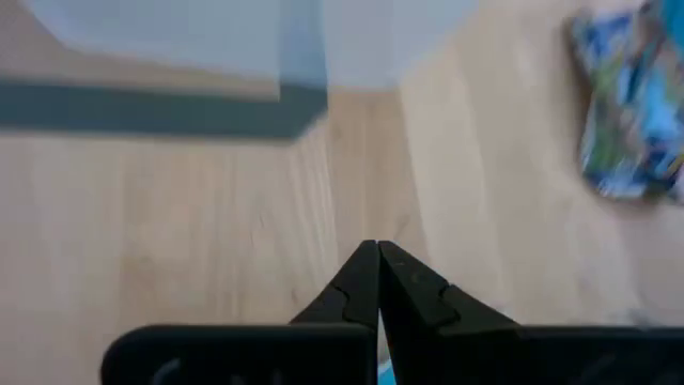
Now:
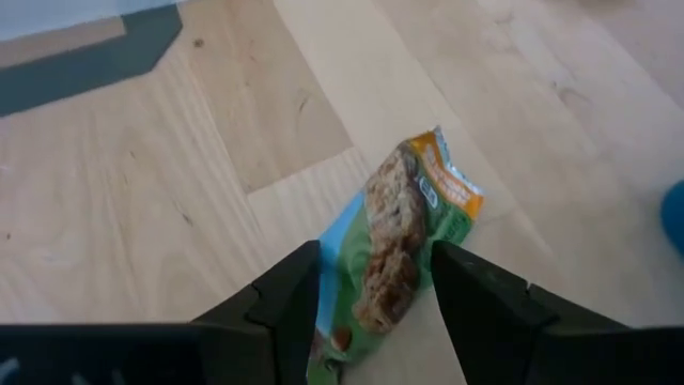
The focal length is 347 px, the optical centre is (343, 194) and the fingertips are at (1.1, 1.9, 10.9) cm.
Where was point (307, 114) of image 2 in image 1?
[404, 237]
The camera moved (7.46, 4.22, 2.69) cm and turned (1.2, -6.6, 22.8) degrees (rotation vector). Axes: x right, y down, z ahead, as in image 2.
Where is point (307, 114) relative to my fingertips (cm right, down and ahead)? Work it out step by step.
In image 1: (404, 237)
Lens distortion: small
Without the rotation = (404, 237) rotated by (-1.2, 6.6, -22.8) degrees = (459, 210)
Parallax in x = 459 - 307 = 152 px
Pixels from centre = 459 - 343 = 116 px
Depth = (focal length * move right - pixels from centre * move ahead) / parallax = (347 * 7.46 - 116 * 2.69) / 152 = (2588.62 - 312.04) / 152 = 2276.58 / 152 = 15.0 cm
Right of the camera = (x - centre x) * depth / focal length = (307 - 343) * 15.0 / 347 = -1.6 cm
Down from the camera = (y - centre y) * depth / focal length = (114 - 194) * 15.0 / 347 = -3.5 cm
Offset = (right, down, depth) - fingertips = (-1.6, -3.5, 15.0) - (1.1, 1.9, 10.9) = (-2.7, -5.4, 4.1) cm
Would the fingertips close on that exact spot? no
